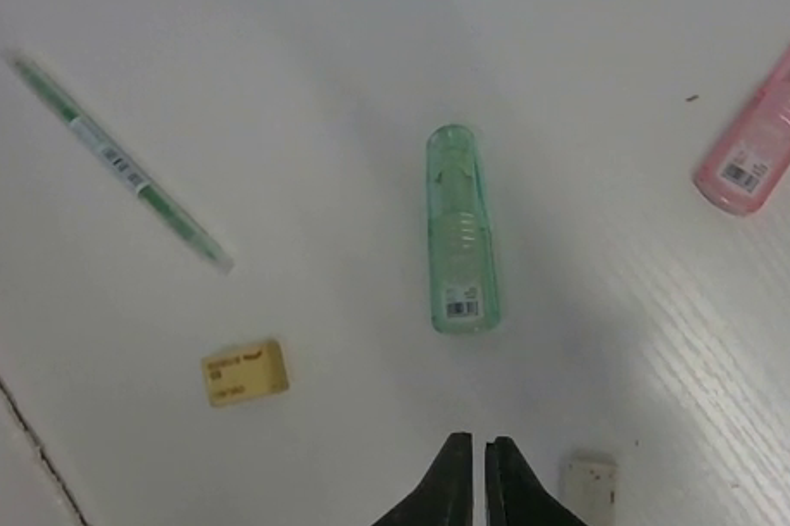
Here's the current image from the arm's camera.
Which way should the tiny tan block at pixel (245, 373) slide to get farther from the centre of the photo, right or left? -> left
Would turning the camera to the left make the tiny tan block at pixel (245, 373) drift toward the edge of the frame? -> no
